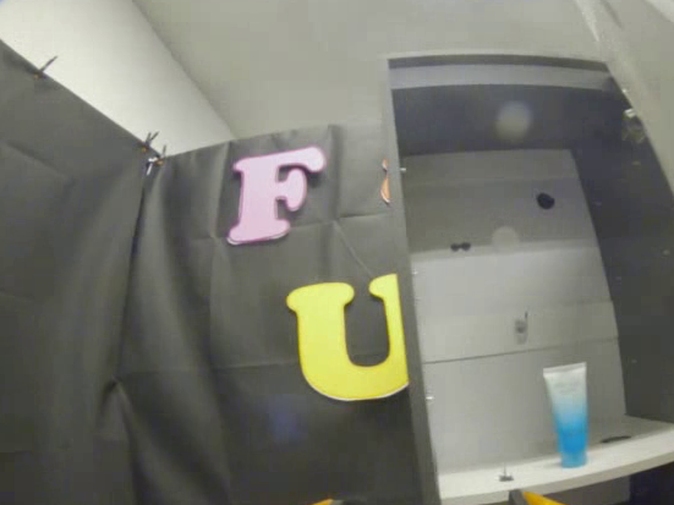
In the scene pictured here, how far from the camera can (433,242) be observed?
28.42 inches

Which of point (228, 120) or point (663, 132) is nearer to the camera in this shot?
point (663, 132)

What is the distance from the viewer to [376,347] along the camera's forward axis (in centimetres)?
87.9

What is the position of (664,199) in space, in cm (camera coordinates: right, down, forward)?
(43.8, -10.6, 39.6)

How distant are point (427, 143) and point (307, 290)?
1.606 ft

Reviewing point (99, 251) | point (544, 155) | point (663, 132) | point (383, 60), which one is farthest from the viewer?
point (99, 251)

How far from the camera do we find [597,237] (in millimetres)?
641

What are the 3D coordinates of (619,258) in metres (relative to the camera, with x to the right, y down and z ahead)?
(0.486, -0.005, 0.554)

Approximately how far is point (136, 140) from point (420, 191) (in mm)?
1049

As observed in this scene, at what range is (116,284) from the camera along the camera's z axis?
1.00m

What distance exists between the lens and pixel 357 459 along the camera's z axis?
778 mm

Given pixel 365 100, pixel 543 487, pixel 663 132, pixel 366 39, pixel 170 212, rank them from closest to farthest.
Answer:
pixel 543 487 → pixel 663 132 → pixel 170 212 → pixel 366 39 → pixel 365 100

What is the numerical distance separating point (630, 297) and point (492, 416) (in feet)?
1.11

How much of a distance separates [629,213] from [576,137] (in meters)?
0.25

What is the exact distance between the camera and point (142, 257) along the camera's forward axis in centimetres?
107.4

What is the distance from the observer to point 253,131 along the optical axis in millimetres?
2849

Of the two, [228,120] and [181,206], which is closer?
[181,206]

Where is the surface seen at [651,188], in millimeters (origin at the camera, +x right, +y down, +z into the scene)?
(443, -129, 429)

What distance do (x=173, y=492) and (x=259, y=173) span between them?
106.0 cm

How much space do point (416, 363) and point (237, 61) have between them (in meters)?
2.41

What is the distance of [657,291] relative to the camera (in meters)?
0.43

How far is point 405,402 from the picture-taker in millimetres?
805

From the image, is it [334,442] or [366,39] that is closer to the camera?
[334,442]
